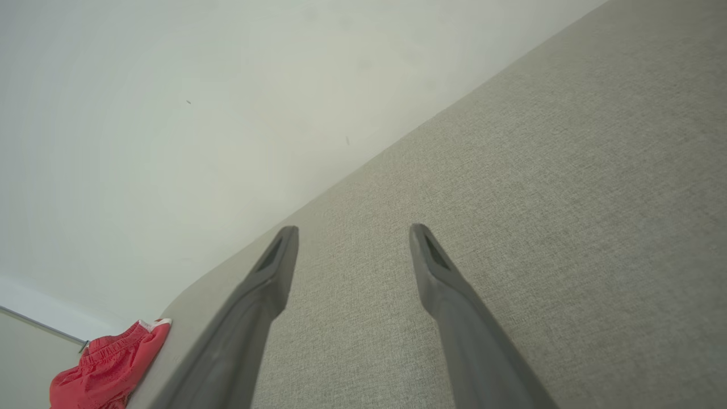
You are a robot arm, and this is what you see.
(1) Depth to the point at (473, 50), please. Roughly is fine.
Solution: ~46 cm
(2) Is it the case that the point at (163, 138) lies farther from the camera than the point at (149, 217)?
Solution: No
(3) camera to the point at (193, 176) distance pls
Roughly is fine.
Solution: ~61 cm
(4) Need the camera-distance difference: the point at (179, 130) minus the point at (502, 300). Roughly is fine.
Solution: ~38 cm
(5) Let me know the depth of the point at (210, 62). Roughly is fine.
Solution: ~47 cm
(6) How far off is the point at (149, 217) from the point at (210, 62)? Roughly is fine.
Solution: ~43 cm
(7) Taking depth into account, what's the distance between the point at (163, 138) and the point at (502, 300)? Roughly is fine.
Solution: ~67 cm
